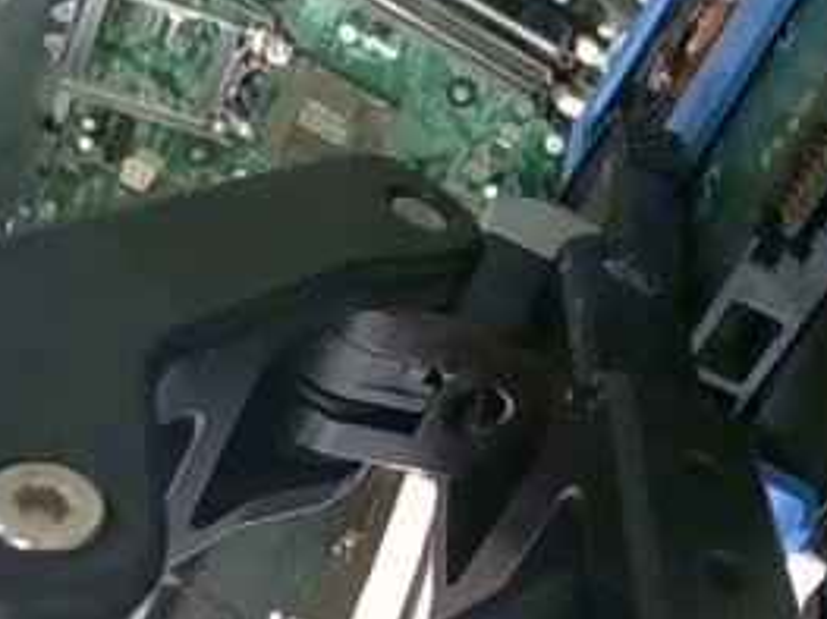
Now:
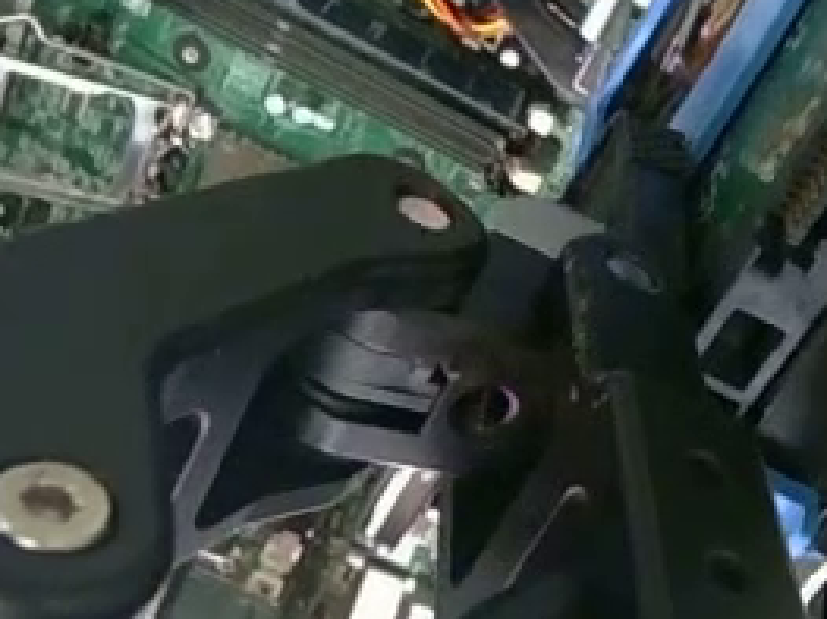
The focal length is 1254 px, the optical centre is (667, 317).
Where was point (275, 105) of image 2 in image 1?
[347, 33]
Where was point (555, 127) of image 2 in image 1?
[599, 57]
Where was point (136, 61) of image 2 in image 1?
out of view
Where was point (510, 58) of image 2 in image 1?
out of view
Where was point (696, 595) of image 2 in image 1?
on the gripper
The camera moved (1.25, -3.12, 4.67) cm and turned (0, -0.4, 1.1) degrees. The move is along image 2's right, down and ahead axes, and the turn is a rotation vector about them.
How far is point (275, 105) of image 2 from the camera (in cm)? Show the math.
In image 1: (347, 33)
Lens distortion: small
Without the rotation = (347, 33) rotated by (0, 0.4, -1.1) degrees = (351, 40)
Parallax in x = 351 - 275 = 76 px
Pixels from centre = 351 - 667 = -316 px
Depth = (focal length · move right - pixels from centre · move ahead) / parallax = (1254 · 1.25 - (-316) · 4.67) / 76 = (1567.5 - (-1475.72)) / 76 = 3043.22 / 76 = 40.0 cm
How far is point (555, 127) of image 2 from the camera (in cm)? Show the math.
In image 1: (599, 57)
Lens distortion: small
Without the rotation = (599, 57) rotated by (0, 0.4, -1.1) degrees = (603, 58)
Parallax in y = 58 - 127 = -69 px
Pixels from centre = 58 - 317 = -259 px
Depth = (focal length · move down - pixels from centre · move ahead) / parallax = (1254 · (-3.12) - (-259) · 4.67) / (-69) = (-3912.48 - (-1209.53)) / (-69) = -2702.95 / (-69) = 39.2 cm
